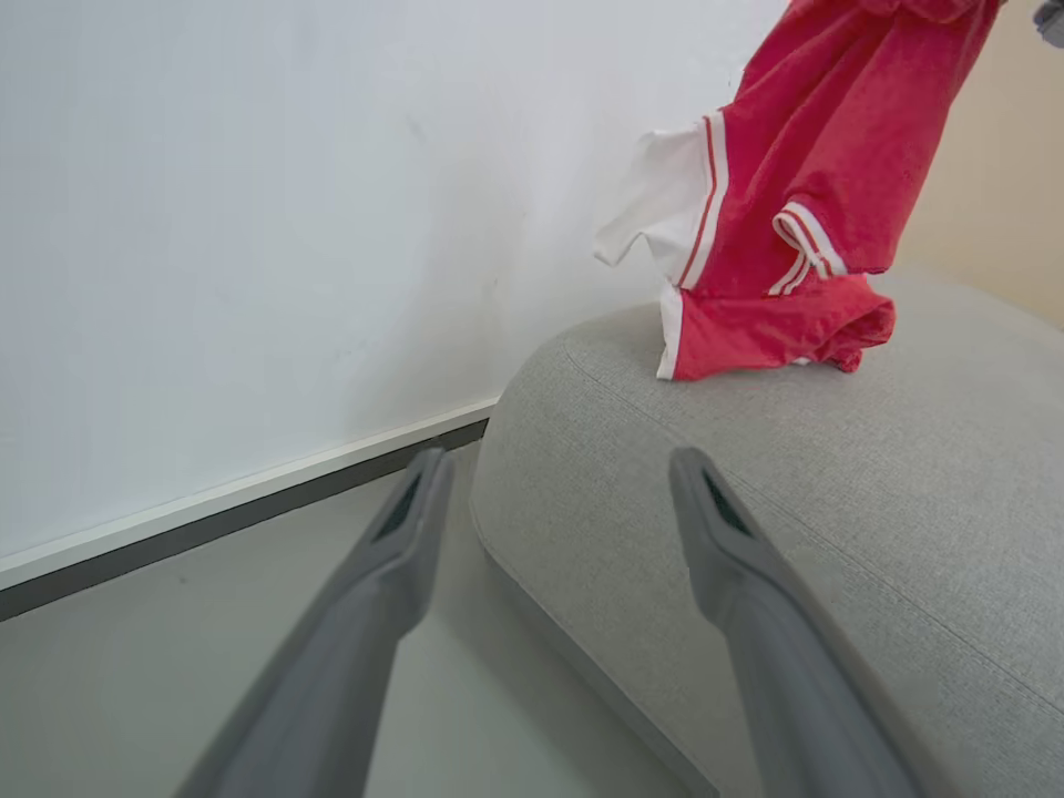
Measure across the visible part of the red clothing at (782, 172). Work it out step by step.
True span ≈ 17.1 cm
Endpoints: (666, 133), (909, 215)
Apparent span = √((909 - 666)² + (215 - 133)²) = 256 px
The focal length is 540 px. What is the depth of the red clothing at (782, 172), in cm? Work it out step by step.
Depth = focal length × true span / apparent span = 540 × 17.1 / 256 = 36.1 cm
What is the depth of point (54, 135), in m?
0.33
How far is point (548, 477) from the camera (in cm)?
46.5
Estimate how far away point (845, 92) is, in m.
0.34
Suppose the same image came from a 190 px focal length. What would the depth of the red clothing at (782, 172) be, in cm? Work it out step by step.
Depth = focal length × true span / apparent span = 190 × 17.1 / 256 = 12.7 cm
